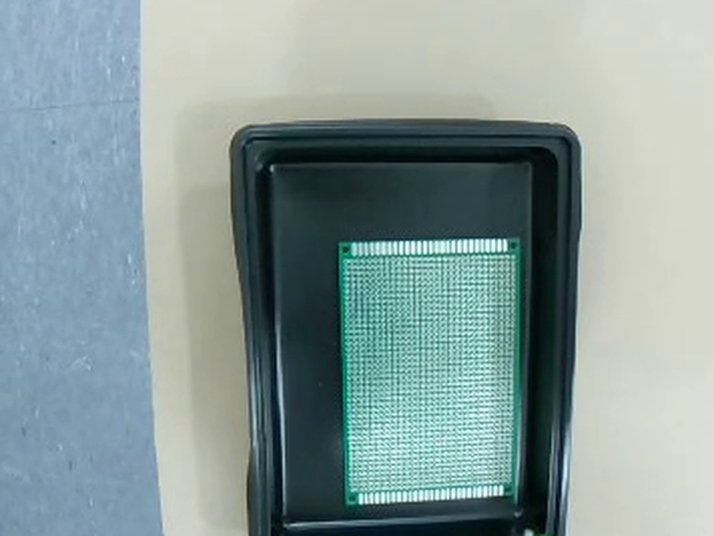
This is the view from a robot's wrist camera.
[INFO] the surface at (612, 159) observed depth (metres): 0.316
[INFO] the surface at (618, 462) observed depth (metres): 0.329
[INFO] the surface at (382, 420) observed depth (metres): 0.316
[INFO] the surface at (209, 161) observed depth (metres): 0.302
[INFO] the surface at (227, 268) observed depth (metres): 0.306
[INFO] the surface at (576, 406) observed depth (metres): 0.325
